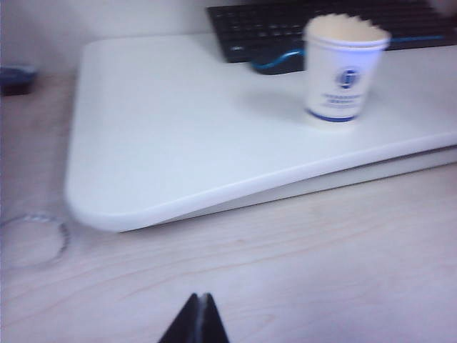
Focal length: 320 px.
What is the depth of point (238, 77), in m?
0.444
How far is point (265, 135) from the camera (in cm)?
32.4
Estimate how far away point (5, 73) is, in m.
0.514
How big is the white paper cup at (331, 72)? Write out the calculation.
Physical span ~ 10.7 cm
Opposite edges: (313, 116), (354, 17)
Span in the image = sqrt((354 - 313)**2 + (116 - 17)**2) = 107 px
